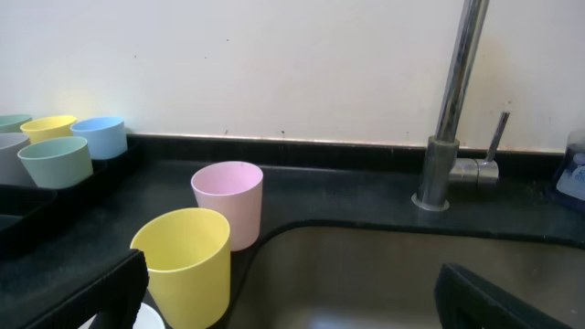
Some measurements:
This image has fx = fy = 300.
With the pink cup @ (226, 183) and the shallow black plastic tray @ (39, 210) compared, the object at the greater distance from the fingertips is the shallow black plastic tray.
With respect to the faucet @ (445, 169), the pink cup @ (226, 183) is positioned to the left in the frame.
